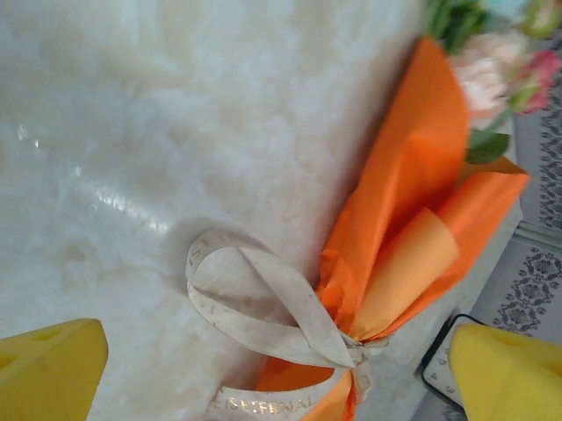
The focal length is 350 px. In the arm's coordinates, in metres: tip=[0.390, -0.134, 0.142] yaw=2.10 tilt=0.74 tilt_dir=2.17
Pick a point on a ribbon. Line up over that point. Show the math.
Ribbon: at (264, 308)
Spot straight below the gripper: (114, 206)
Gap right in the image ≈ 0.099 m
Gap up in the image ≈ -0.116 m
Image right, in the arm's axes = (cos(yaw), sin(yaw)) = (cos(2.10), sin(2.10)) = (-0.505, 0.863)
Image up, in the arm's axes = (-sin(yaw), cos(yaw)) = (-0.863, -0.505)
Move = gap right × image right + gap up × image up = 0.099 × (-0.505, 0.863) + (-0.116) × (-0.863, -0.505) = (0.050, 0.144) m
Goal = tip + move = (0.390, -0.134) + (0.050, 0.144) = (0.440, 0.010) m
Distance to move = √(0.050² + 0.144²) = 0.152 m
Lined up before moving (within 0.02 m)? 0.152 ≥ 0.02, so no
